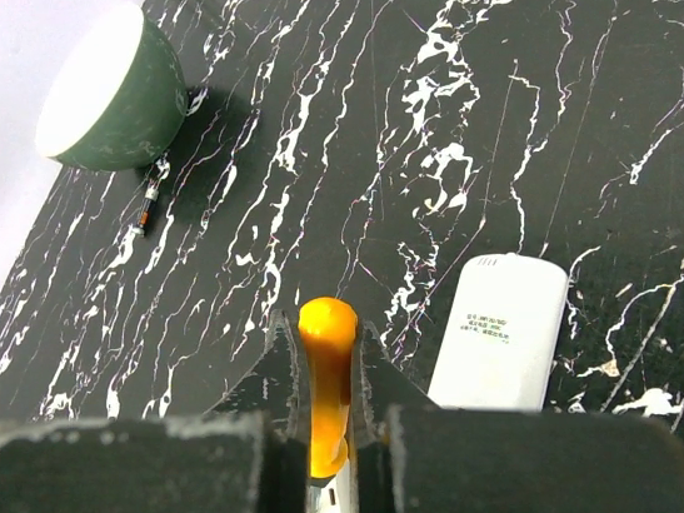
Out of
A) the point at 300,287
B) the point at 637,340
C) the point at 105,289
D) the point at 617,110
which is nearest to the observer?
the point at 637,340

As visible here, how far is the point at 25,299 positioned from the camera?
0.520 metres

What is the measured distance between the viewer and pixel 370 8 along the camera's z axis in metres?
0.355

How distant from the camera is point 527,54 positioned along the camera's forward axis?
0.854 feet

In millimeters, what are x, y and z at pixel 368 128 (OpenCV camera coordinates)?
(16, -80, 310)

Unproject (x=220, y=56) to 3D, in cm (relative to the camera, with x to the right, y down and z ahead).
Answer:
(-11.4, -18.7, 46.2)

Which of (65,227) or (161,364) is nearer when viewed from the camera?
(161,364)

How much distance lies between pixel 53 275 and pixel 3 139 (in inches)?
8.21

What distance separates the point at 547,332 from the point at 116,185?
0.439 metres

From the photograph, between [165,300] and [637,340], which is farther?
[165,300]

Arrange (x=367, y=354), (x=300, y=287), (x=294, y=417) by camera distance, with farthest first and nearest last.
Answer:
(x=300, y=287) → (x=367, y=354) → (x=294, y=417)

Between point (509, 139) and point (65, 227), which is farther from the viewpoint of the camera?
point (65, 227)

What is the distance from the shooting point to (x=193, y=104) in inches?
18.11

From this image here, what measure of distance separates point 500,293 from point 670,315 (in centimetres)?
6.1

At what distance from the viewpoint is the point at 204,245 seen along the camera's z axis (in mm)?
365

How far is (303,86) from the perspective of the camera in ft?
1.203

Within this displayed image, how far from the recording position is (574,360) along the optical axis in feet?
0.628

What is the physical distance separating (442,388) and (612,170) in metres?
0.119

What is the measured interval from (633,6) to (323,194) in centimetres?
18.8

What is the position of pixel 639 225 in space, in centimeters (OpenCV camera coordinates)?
(12.0, -1.2, 19.6)

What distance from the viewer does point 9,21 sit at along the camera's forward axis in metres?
0.576

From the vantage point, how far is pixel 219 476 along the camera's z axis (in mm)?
34

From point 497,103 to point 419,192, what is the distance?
0.201 feet
